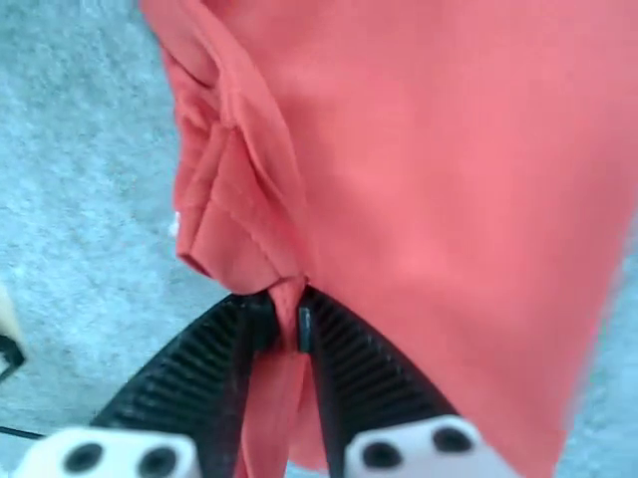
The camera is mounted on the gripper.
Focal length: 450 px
Operator: Where along the depth axis is the spot at x=506, y=439, counting from the camera in centimetres? Digits only.
Robot: 17.1
Operator: What's the range from the camera to the spot at x=117, y=105 in centimetres? Digits only.
Robot: 15.1
Operator: Which of the spot at x=130, y=301 and the spot at x=207, y=80 is at the greater distance from the camera?
Robot: spot at x=130, y=301
Operator: quick q: the spot at x=595, y=190 farther from cam than the spot at x=140, y=287?
Robot: No
Operator: I want to know how far the spot at x=450, y=162 is from the camera. Measure in centimetres. Digits only.
Robot: 13.3
Operator: Between the spot at x=595, y=190 and the spot at x=450, y=162, what's the distance in centimetres? Digits only.
Robot: 4.1
